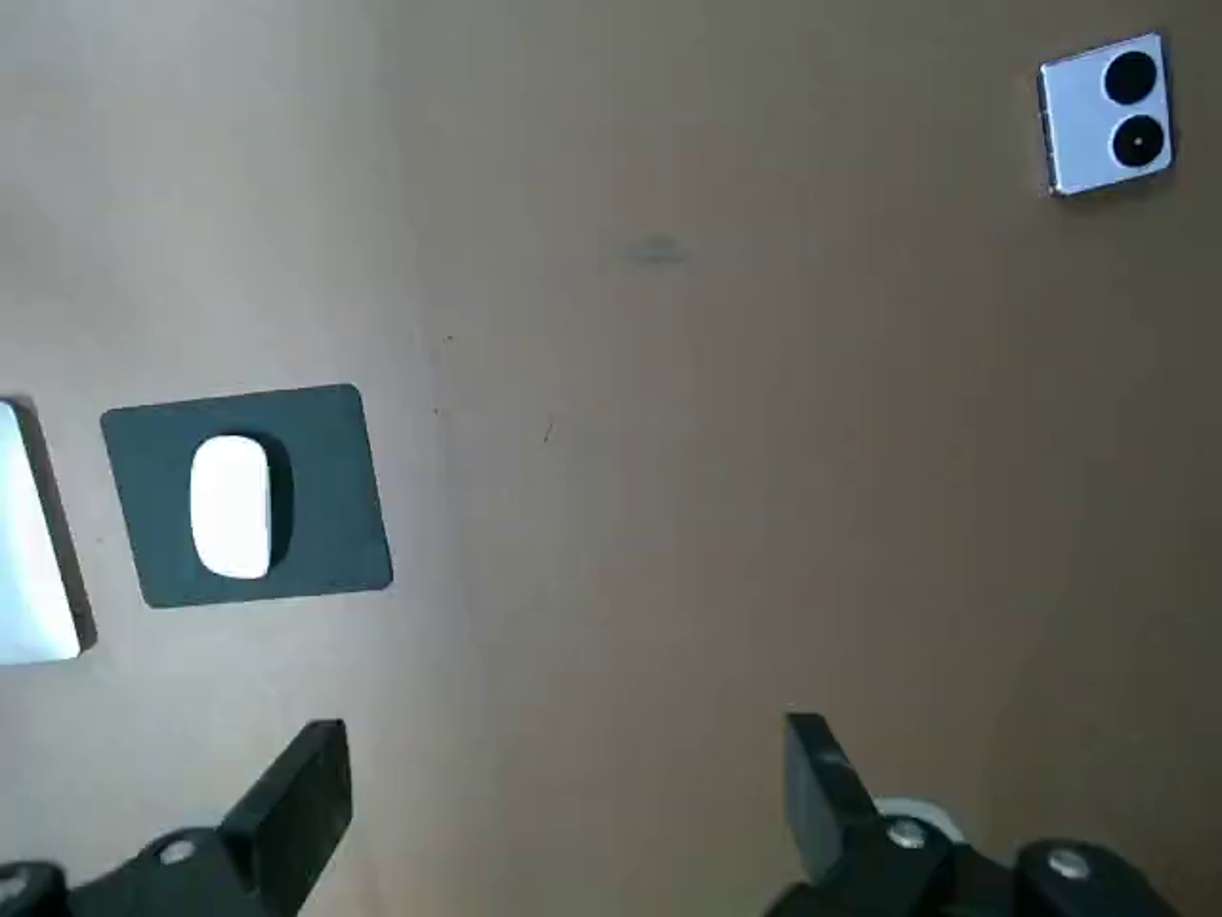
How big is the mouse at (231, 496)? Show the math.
Actual span ≈ 10.9 cm
Edges: (231, 436), (231, 577)
Apparent span = 577 - 436 = 141 px
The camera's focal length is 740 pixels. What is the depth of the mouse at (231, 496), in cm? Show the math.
Distance from the camera = focal length · actual span / apparent span = 740 · 10.9 / 141 = 57.2 cm
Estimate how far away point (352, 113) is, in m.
0.519
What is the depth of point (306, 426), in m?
0.565
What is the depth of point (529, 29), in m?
0.504
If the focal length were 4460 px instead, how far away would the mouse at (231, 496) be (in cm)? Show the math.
Distance from the camera = focal length · actual span / apparent span = 4460 · 10.9 / 141 = 344.8 cm
